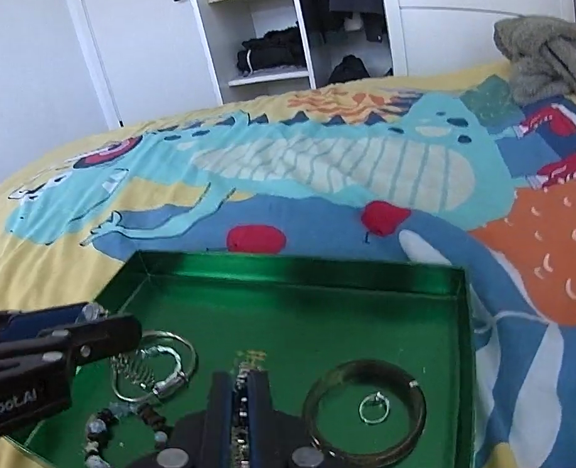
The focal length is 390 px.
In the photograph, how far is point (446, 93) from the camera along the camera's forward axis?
0.796m

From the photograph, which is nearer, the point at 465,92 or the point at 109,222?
the point at 109,222

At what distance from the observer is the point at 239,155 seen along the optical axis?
61.8 cm

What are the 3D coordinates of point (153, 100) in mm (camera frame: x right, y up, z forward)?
(-816, 863, 2223)

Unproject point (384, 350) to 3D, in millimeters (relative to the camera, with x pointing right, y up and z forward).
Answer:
(69, -80, 257)

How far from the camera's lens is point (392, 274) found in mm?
293

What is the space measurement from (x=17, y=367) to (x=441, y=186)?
43.7 cm

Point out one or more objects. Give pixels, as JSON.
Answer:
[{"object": "silver chain necklace", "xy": [246, 460]}]

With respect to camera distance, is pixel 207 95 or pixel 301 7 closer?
pixel 301 7

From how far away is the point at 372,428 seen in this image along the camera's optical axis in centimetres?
20.8

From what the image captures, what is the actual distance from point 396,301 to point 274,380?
115 millimetres

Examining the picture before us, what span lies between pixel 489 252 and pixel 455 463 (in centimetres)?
17.2

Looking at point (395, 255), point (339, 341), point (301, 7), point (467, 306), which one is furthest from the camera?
point (301, 7)

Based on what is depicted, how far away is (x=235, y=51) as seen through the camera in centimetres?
160.1

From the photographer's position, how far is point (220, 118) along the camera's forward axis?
34.74 inches

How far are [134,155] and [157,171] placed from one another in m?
0.164

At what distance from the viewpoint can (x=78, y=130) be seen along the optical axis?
214.7 centimetres

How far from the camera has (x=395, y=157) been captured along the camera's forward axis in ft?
1.669
